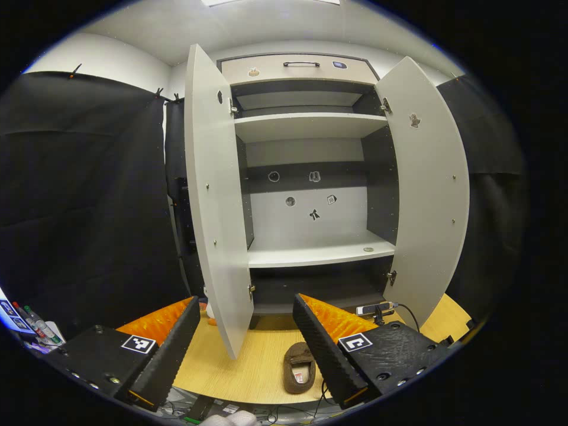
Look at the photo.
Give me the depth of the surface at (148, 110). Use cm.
72.2 cm
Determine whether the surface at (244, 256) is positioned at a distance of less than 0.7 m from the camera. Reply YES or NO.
YES
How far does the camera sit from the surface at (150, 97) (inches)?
27.8 in
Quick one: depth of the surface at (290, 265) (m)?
0.499 m
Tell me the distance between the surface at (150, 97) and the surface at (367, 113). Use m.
1.151 m
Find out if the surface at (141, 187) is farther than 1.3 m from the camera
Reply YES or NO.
NO
